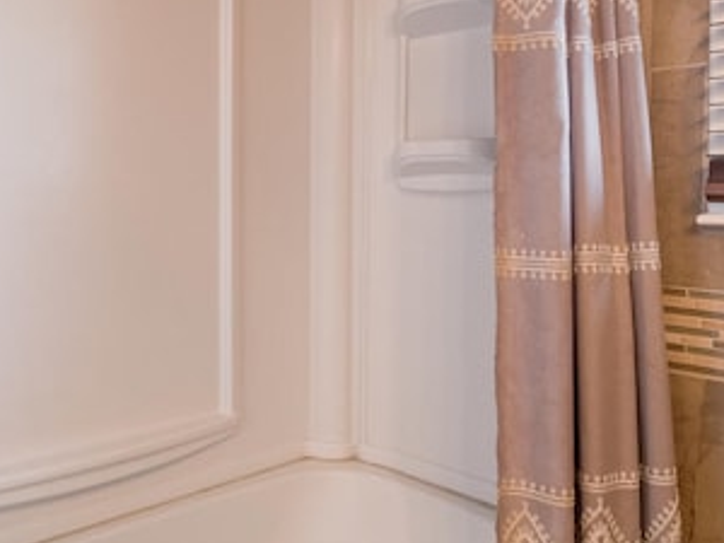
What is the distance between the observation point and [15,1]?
121 centimetres

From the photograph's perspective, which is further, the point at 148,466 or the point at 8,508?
the point at 148,466

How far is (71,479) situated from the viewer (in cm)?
137

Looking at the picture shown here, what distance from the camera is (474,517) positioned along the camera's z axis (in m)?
1.66

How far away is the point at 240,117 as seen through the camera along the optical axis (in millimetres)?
1668

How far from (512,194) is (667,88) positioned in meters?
0.39

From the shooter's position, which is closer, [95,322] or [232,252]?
[95,322]

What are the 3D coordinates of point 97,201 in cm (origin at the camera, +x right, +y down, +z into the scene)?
(-55, -15, 139)

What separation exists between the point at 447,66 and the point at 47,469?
1.23 metres

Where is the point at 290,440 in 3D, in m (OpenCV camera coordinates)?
(-0.20, 0.43, 1.87)

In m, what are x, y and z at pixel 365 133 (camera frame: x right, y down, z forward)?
(0.00, -0.36, 1.84)

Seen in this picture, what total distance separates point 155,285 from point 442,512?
83 cm

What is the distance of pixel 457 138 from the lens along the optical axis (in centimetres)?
165

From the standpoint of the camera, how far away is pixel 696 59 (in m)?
1.28

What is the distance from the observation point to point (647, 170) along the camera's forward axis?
3.98ft

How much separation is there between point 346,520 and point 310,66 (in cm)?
116

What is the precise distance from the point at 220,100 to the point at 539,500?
3.44 feet

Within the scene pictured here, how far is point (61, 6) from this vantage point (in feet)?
4.19

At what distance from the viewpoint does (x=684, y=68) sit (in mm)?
1291

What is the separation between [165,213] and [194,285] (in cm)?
19

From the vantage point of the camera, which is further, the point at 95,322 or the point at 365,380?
the point at 365,380

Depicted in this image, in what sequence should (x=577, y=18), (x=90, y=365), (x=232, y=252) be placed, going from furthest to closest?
1. (x=232, y=252)
2. (x=90, y=365)
3. (x=577, y=18)

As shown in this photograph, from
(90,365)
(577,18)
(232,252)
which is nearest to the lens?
(577,18)
